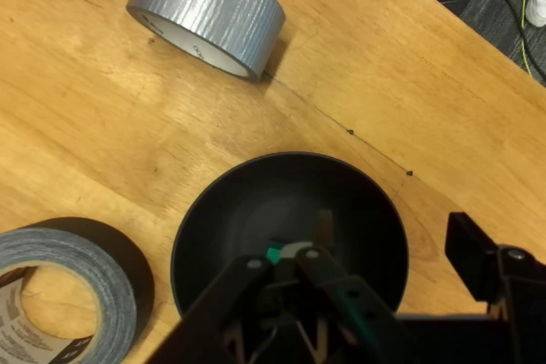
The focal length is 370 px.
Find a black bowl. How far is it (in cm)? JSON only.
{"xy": [298, 177], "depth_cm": 30.4}
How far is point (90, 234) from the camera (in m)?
0.274
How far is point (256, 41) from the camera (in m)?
0.251
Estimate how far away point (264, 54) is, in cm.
26.2
